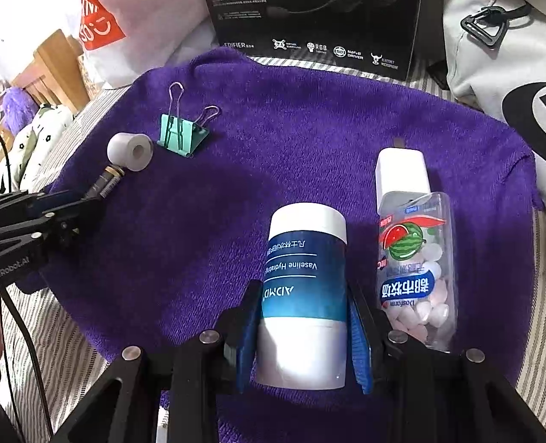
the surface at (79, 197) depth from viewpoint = 17.8 centimetres
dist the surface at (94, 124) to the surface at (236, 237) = 28.2 centimetres
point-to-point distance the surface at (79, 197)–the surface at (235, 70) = 16.5 centimetres
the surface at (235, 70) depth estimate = 18.0 centimetres
